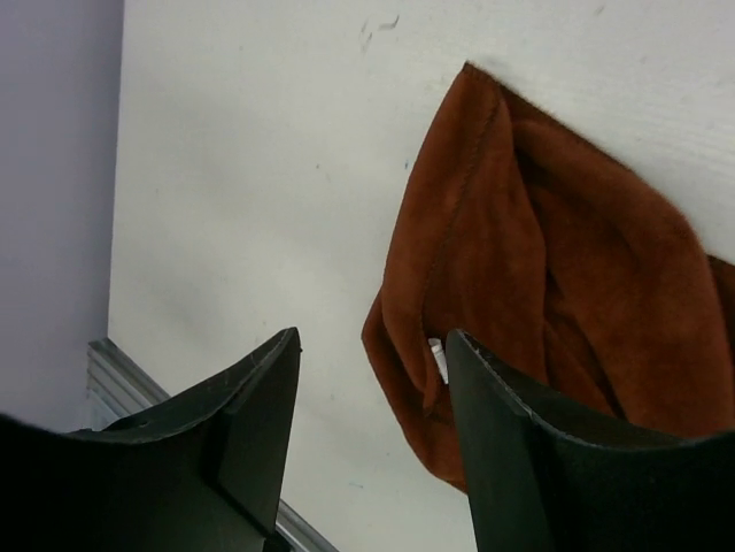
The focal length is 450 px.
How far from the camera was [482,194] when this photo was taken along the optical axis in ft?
0.79

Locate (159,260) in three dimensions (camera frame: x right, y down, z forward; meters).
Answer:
(-0.238, -0.025, 0.491)

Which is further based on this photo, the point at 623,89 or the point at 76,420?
the point at 76,420

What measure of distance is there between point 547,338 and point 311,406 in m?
0.23

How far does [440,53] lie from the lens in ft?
0.91

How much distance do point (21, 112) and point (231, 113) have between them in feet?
0.79

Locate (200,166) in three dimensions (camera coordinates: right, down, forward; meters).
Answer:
(-0.166, -0.110, 0.422)

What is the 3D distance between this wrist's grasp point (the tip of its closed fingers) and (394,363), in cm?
17.0

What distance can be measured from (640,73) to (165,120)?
40.5cm

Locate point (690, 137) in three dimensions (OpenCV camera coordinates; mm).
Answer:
(153, -71, 217)

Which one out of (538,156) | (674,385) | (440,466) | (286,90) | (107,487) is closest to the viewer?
(107,487)

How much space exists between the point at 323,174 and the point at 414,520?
0.28 meters

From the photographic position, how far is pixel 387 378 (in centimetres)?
31.8

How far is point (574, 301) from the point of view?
231 mm

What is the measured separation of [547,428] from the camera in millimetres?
67

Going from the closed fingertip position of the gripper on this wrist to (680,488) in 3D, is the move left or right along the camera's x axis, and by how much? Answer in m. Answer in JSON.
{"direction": "right", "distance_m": 0.028}

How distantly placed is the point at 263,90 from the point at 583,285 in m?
0.28

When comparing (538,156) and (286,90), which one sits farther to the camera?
(286,90)

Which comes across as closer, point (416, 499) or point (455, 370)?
point (455, 370)

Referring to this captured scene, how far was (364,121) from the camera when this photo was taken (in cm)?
31.5

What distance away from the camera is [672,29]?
213 mm

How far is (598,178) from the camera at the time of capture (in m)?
0.23

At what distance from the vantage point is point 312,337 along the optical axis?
1.257 feet

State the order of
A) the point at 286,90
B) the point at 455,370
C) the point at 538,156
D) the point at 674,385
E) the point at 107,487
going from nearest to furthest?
the point at 107,487, the point at 455,370, the point at 674,385, the point at 538,156, the point at 286,90

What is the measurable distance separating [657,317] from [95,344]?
2.173 feet

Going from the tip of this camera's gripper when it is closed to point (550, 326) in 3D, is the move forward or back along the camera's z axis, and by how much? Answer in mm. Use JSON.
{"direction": "forward", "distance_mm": 88}

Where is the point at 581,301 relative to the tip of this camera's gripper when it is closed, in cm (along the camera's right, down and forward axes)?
(10.6, -0.8, 8.1)
